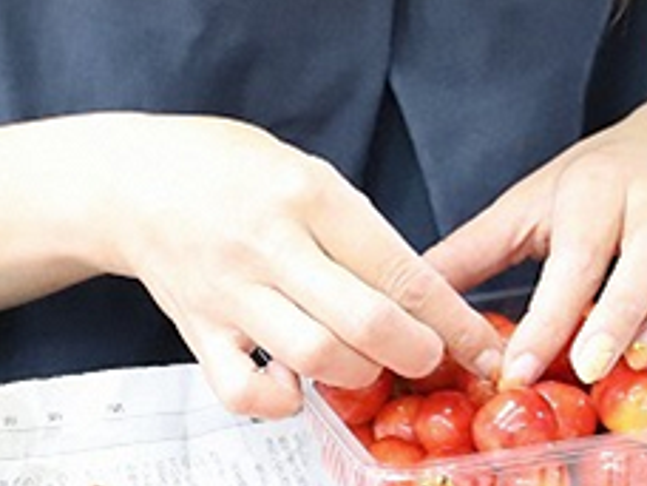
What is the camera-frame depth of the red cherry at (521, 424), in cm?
103.7
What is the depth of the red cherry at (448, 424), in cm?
104.5
